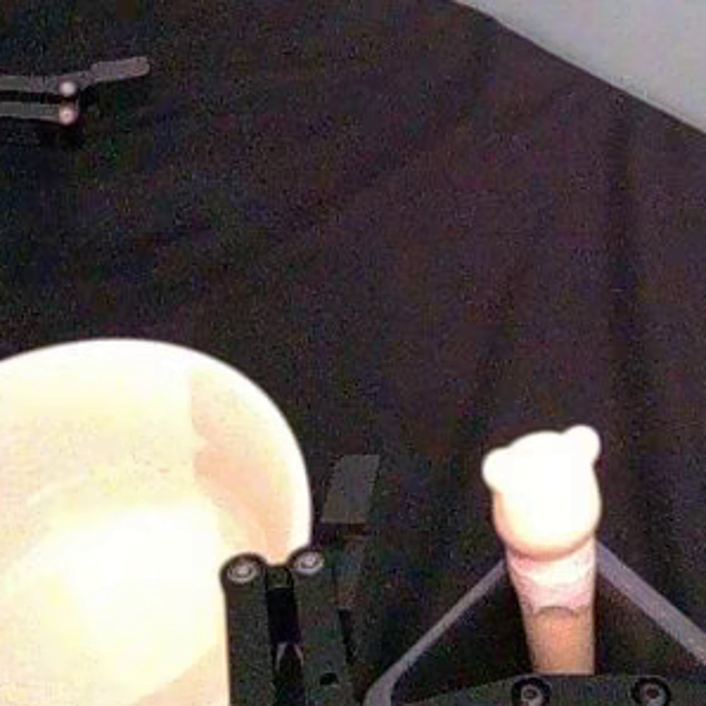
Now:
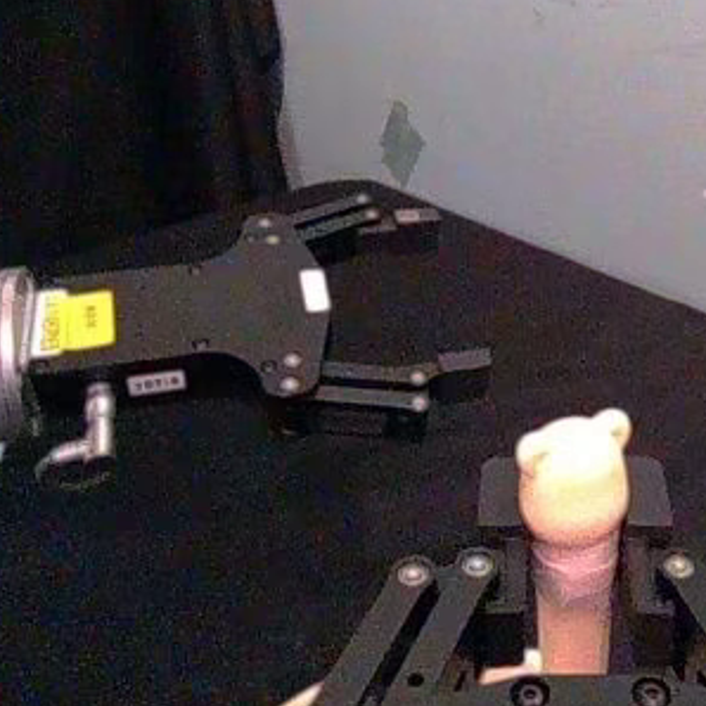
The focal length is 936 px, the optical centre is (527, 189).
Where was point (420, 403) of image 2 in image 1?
[68, 115]
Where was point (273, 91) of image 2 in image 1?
out of view
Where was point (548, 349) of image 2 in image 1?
[281, 33]
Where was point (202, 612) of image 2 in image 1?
out of view
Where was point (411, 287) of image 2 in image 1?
out of view
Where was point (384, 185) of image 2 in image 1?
out of view
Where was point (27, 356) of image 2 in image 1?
out of view
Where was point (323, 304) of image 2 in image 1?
out of view
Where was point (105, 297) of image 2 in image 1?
out of view
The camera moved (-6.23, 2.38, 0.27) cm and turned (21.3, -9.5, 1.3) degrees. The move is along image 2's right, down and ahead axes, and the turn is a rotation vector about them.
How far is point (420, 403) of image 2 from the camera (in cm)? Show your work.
In image 1: (68, 115)
Lens distortion: small
With the camera's turn undone = (68, 115) rotated by (-21.3, 9.5, -1.3) degrees = (237, 474)
Parallax in x = 237 − 420 = -183 px
Pixels from centre = 237 − 527 = -290 px
Depth = (focal length × move right − pixels from centre × move ahead) / parallax = (936 × (-6.23) − (-290) × 0.27) / (-183) = (-5831.28 − (-78.3)) / (-183) = -5752.98 / (-183) = 31.4 cm
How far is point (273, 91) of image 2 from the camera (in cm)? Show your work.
In image 1: out of view, so can't triangulate
Depth by eye ≈ 96.5 cm
